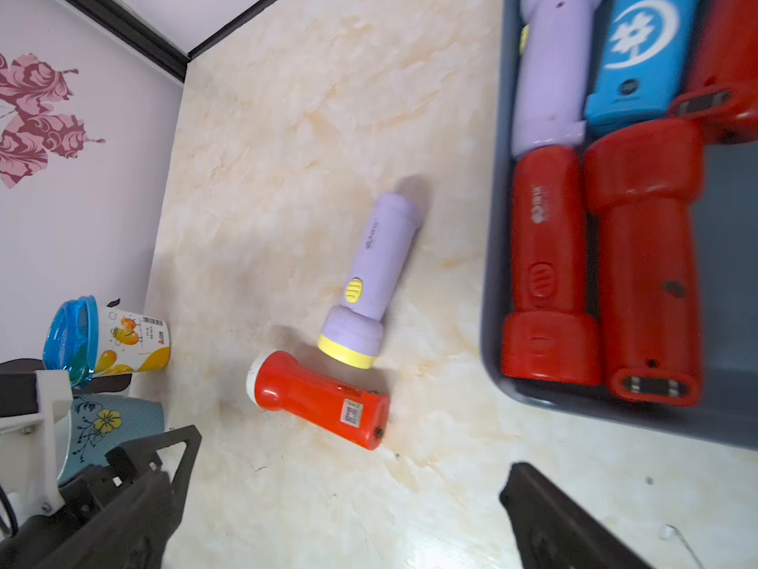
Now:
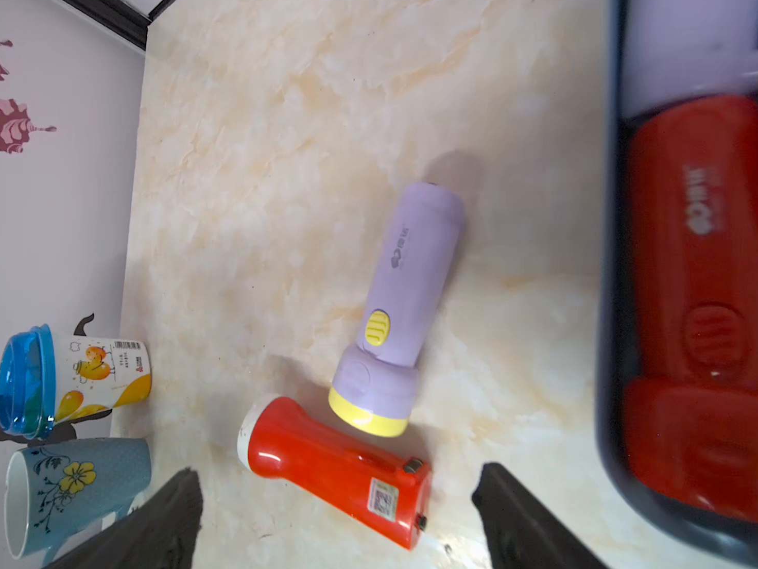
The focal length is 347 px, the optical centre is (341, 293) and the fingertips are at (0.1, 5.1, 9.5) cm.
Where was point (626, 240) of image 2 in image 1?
[508, 230]
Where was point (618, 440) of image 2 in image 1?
[498, 353]
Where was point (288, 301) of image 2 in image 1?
[291, 283]
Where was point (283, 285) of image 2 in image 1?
[288, 271]
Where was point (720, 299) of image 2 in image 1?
[545, 260]
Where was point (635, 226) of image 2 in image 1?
[511, 221]
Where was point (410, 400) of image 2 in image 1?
[376, 343]
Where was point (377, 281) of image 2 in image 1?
[356, 258]
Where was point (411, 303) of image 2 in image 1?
[379, 275]
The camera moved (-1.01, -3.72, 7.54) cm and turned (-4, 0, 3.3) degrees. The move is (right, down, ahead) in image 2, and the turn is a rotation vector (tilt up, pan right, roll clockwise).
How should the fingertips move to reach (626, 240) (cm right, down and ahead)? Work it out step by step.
Same point in image 1: (508, 230)
Lens distortion: small
Without the rotation = (508, 230) rotated by (4, 0, -3.3) degrees = (506, 195)
Disparity in x = 506 - 626 = -120 px
Pixels from centre = 506 - 341 = 165 px
Depth = (focal length * move right - pixels from centre * move ahead) / disparity = (347 * (-1.01) - 165 * 7.54) / (-120) = (-350.47 - 1244.1) / (-120) = -1594.57 / (-120) = 13.3 cm
Right of the camera = (x - centre x) * depth / focal length = (626 - 341) * 13.3 / 347 = 10.9 cm
Down from the camera = (y - centre y) * depth / focal length = (240 - 293) * 13.3 / 347 = -2.0 cm
Offset = (right, down, depth) - fingertips = (10.9, -2.0, 13.3) - (0.1, 5.1, 9.5) = (10.8, -7.1, 3.8) cm
Would closing now pinch that exact spot? no
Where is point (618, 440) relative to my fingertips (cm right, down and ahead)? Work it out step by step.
Same point in image 1: (498, 353)
Lens distortion: small
Without the rotation = (498, 353) rotated by (4, 0, -3.3) degrees = (499, 319)
Disparity in y = 319 - 440 = -121 px
Pixels from centre = 319 - 293 = 26 px
Depth = (focal length * move down - pixels from centre * move ahead) / disparity = (347 * (-3.72) - 26 * 7.54) / (-121) = (-1290.84 - 196.04) / (-121) = -1486.88 / (-121) = 12.3 cm
Right of the camera: about 9.9 cm
Down from the camera: about 4.9 cm
Offset = (right, down, depth) - fingertips = (9.9, 4.9, 12.3) - (0.1, 5.1, 9.5) = (9.8, -0.2, 2.8) cm
Would closing now pinch that exact spot? no
